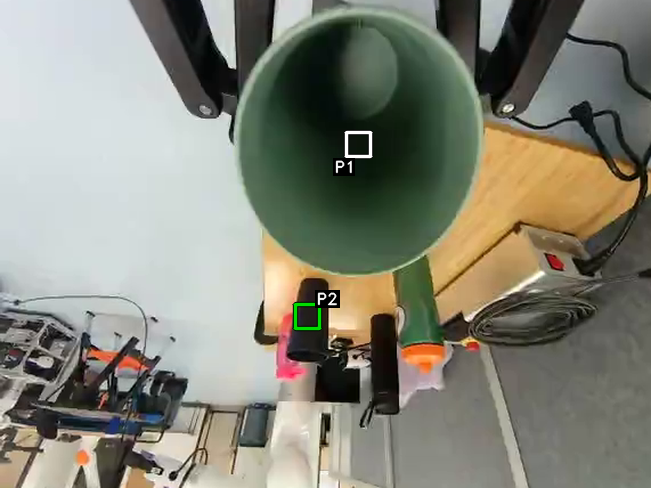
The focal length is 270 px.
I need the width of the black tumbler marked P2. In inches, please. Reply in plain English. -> Around 3.0 inches across.
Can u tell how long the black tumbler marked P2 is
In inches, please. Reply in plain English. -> Looks like 7.0 inches.
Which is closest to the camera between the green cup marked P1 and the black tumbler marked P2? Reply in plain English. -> The closer one is the green cup.
